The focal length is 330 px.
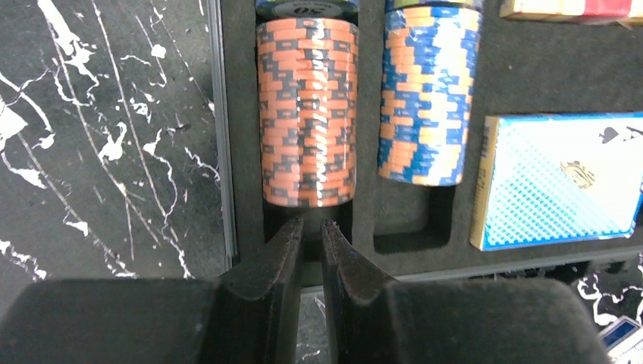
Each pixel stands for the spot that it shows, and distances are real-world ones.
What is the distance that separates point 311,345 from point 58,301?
0.222 m

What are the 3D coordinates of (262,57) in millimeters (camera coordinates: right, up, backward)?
(-19, 47, -119)

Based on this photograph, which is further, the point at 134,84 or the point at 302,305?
the point at 302,305

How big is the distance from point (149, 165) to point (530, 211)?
0.196m

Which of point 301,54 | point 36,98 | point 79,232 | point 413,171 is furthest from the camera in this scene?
point 79,232

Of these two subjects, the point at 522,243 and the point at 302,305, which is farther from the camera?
the point at 302,305

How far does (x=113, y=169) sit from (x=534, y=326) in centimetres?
19.2

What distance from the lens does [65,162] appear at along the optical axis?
16.6 centimetres

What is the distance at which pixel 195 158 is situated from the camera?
179mm

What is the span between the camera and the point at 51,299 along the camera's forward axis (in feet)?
0.106

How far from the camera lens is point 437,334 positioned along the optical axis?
0.030 metres

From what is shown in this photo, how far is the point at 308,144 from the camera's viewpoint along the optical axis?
0.120 metres

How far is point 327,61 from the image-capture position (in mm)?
114

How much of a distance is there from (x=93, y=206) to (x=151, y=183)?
0.107 ft

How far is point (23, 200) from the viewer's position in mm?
167

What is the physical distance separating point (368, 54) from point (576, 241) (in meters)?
0.159

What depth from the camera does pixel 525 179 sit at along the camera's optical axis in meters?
0.153

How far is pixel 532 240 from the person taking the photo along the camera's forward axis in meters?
0.164

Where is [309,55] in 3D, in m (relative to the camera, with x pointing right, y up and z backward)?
(-0.002, 0.044, -0.112)

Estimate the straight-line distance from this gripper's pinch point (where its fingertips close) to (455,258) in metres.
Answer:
0.079

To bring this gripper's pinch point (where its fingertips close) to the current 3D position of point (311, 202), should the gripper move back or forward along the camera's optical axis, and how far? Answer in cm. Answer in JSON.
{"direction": "back", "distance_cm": 2.6}

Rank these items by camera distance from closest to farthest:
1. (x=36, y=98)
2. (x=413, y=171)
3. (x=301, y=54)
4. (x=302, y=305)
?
(x=301, y=54), (x=413, y=171), (x=36, y=98), (x=302, y=305)

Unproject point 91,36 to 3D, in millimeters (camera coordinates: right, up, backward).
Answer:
(-107, 71, -155)

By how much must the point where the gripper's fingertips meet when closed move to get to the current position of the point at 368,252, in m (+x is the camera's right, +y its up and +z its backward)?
(0.027, -0.014, -0.007)

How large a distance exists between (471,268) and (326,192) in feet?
0.331

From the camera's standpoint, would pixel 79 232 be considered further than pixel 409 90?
Yes

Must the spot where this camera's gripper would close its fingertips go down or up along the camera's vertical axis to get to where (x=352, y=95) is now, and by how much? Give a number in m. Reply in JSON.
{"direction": "up", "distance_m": 0.052}
